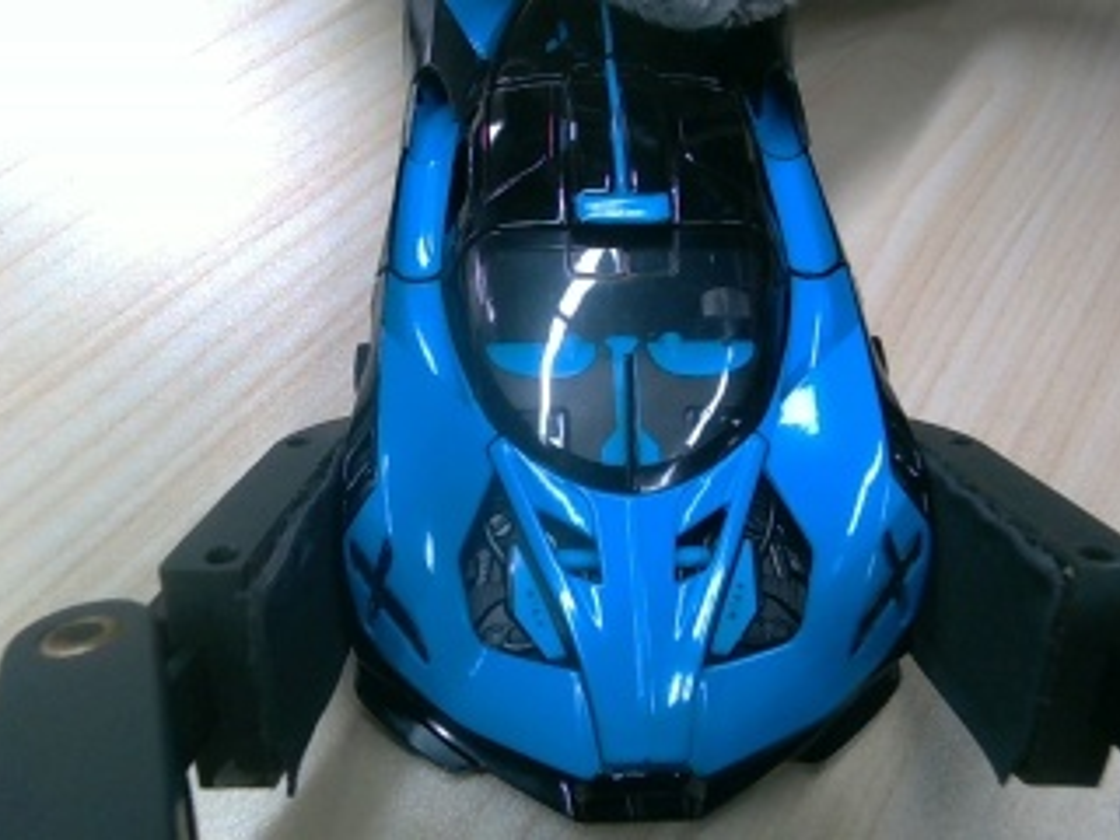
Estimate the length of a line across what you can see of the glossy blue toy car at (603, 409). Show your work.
True size ≈ 5.8 cm
Edges: (358, 409), (897, 409)
Apparent size = 897 − 358 = 539 px
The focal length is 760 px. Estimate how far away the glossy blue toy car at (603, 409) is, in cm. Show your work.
Depth = focal length × true size / apparent size = 760 × 5.8 / 539 = 8.2 cm
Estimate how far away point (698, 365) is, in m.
0.08
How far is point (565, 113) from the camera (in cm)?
9.1
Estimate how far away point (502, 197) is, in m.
0.09
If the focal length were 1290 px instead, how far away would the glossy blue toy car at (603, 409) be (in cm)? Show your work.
Depth = focal length × true size / apparent size = 1290 × 5.8 / 539 = 13.9 cm
